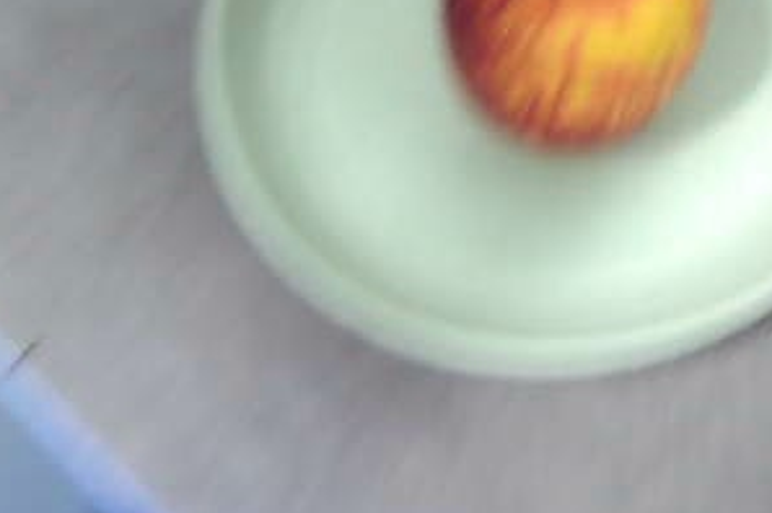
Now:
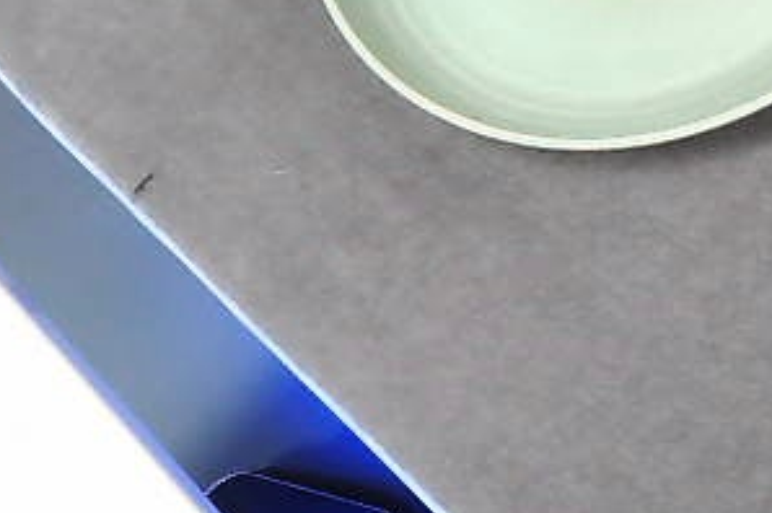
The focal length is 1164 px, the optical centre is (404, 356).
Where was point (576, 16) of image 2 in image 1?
[513, 191]
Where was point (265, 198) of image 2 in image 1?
[163, 378]
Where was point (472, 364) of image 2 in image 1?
out of view
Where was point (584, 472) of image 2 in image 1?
out of view
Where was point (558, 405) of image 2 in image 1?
out of view
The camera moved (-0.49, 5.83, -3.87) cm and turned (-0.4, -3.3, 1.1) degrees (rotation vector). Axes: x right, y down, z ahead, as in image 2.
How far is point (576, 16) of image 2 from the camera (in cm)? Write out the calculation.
Match in image 1: (513, 191)
Lens distortion: small
Corrected for the turn = (513, 191) rotated by (0.4, 3.3, -1.1) degrees = (578, 179)
Disparity in y = 179 - 16 = 163 px
Pixels from centre = 179 - 356 = -177 px
Depth = (focal length * move down - pixels from centre * move ahead) / disparity = (1164 * 5.83 - (-177) * (-3.87)) / 163 = (6786.12 - 684.99) / 163 = 6101.13 / 163 = 37.4 cm
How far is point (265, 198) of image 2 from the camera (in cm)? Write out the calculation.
Match in image 1: (163, 378)
Lens distortion: small
Corrected for the turn = (163, 378) rotated by (0.4, 3.3, -1.1) degrees = (233, 374)
Disparity in y = 374 - 198 = 176 px
Pixels from centre = 374 - 356 = 18 px
Depth = (focal length * move down - pixels from centre * move ahead) / disparity = (1164 * 5.83 - 18 * (-3.87)) / 176 = (6786.12 - (-69.66)) / 176 = 6855.78 / 176 = 39.0 cm
